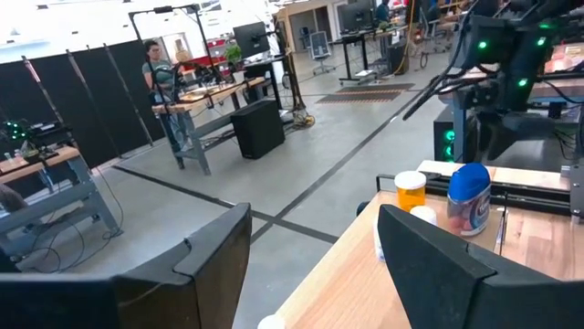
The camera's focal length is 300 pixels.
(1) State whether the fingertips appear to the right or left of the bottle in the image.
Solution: left
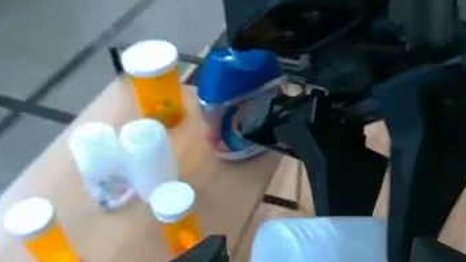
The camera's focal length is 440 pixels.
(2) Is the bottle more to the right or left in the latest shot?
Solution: right
